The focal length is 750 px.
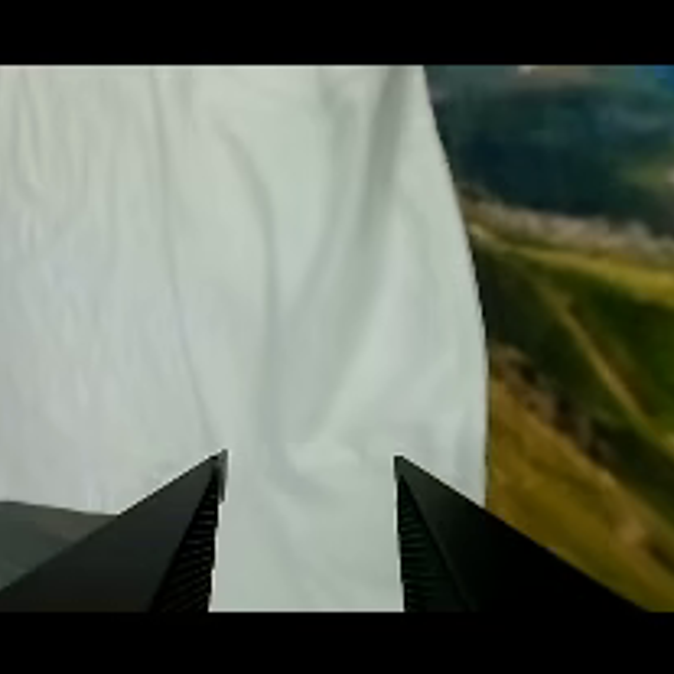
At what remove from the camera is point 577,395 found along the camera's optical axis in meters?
0.27

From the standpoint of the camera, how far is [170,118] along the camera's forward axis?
40.5 centimetres

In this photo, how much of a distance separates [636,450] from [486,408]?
58 millimetres

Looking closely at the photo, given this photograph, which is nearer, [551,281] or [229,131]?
[551,281]

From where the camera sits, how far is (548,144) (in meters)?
0.27

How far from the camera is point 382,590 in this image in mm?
345

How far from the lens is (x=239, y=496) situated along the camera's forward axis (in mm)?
406

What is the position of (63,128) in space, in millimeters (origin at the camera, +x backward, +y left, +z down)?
(-474, 173, -132)

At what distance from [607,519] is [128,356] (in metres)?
0.30

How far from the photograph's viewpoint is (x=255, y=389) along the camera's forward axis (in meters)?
0.39

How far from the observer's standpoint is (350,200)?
0.33 metres

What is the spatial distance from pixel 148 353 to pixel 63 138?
0.497 ft

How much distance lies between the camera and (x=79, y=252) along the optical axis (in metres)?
0.48

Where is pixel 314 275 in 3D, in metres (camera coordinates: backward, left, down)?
(-0.350, 0.011, -0.029)

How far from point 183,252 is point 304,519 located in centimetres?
16.0

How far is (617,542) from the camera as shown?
269 mm

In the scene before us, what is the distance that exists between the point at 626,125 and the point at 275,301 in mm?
179

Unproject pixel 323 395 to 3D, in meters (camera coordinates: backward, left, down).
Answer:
(-0.355, 0.006, 0.028)

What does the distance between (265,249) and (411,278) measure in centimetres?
8.9

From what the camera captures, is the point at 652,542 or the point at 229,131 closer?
the point at 652,542
